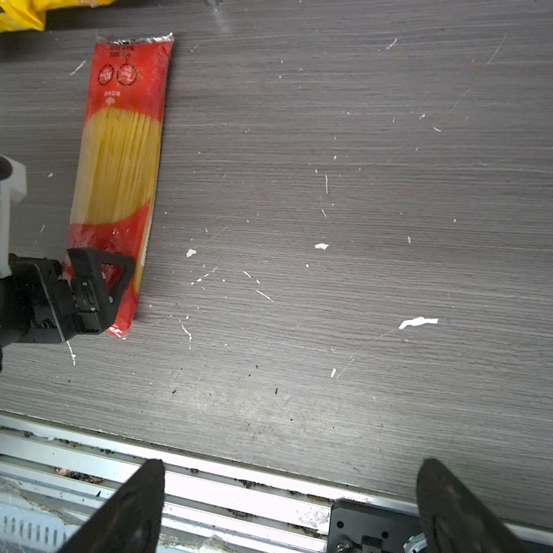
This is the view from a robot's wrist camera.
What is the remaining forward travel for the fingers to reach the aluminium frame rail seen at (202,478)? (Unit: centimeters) 15.4 centimeters
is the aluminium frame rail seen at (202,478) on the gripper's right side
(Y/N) N
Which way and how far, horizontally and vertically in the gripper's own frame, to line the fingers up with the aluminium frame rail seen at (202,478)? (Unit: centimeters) left by 10.2 centimeters and down by 22.5 centimeters
